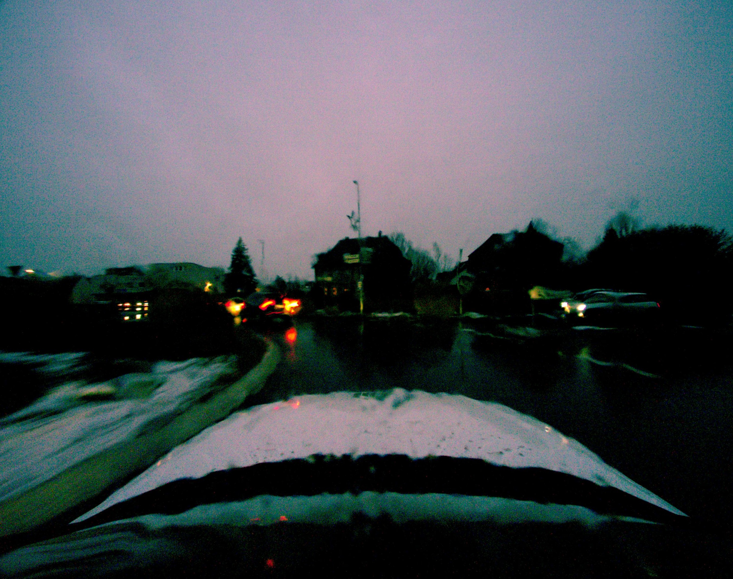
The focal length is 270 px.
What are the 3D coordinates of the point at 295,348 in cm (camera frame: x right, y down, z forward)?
(-203, 159, 728)

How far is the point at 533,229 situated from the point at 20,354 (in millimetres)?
24612

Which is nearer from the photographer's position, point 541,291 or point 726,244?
point 541,291

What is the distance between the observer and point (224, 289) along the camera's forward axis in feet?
188

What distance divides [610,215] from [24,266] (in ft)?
124

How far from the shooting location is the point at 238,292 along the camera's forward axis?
49275mm

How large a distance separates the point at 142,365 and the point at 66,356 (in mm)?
1376

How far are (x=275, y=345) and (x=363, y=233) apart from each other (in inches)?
462

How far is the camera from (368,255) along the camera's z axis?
57.8 feet

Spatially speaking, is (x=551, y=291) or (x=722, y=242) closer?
(x=551, y=291)

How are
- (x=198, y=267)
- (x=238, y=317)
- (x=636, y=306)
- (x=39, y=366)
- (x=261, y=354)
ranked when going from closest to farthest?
(x=39, y=366), (x=261, y=354), (x=238, y=317), (x=636, y=306), (x=198, y=267)

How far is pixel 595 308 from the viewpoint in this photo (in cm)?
1237

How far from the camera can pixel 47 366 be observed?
12.1ft

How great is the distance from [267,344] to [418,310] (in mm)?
10978

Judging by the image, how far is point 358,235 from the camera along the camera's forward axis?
1756 centimetres

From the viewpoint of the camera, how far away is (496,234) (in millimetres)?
40014

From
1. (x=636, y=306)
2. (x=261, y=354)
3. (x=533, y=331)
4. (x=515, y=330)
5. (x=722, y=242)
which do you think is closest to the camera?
(x=261, y=354)

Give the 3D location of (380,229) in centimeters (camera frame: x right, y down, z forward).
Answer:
(54, -367, 1745)

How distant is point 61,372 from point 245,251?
64002 mm

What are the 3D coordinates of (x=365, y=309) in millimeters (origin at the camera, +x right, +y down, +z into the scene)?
(-487, 1646, 20671)

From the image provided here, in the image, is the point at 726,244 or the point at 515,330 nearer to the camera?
the point at 515,330

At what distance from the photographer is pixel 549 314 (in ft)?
50.5

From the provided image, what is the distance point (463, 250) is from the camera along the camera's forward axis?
623 inches
